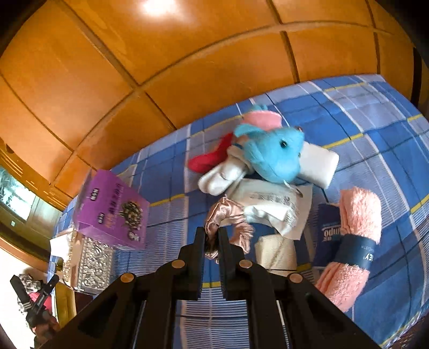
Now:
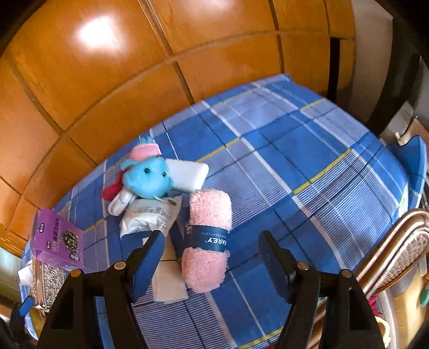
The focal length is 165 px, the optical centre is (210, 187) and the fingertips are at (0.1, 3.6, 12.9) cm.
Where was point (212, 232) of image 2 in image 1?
[370, 247]
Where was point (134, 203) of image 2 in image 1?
[244, 184]
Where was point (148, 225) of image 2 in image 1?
[267, 218]
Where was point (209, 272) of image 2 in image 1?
[353, 295]
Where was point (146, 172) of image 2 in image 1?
[283, 147]
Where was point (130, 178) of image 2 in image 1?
[261, 150]
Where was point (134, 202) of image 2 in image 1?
[243, 182]
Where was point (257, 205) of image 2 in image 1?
[384, 218]
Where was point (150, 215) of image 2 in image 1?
[275, 205]
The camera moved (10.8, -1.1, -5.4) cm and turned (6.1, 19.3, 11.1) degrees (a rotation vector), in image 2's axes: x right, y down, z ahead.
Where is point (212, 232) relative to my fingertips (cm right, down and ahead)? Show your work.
Same point in image 1: (370, 247)
Lens distortion: too large to triangulate
Estimated depth ≈ 17.3 cm
Right of the camera ≈ 0.2 cm
Down from the camera ≈ 4.9 cm
From the fingertips = (right, down, depth) − fingertips = (0.2, 4.9, 17.3) − (0.1, 3.6, 12.9) = (0.1, 1.3, 4.4) cm
Between the fingers? no
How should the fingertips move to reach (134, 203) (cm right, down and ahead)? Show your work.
Same point in image 1: (244, 184)
Lens distortion: too large to triangulate
Estimated depth ≈ 26.6 cm
Right of the camera ≈ -13.3 cm
Down from the camera ≈ 2.9 cm
From the fingertips = (right, down, depth) − fingertips = (-13.3, 2.9, 26.6) − (0.1, 3.6, 12.9) = (-13.4, -0.7, 13.7) cm
Between the fingers? no
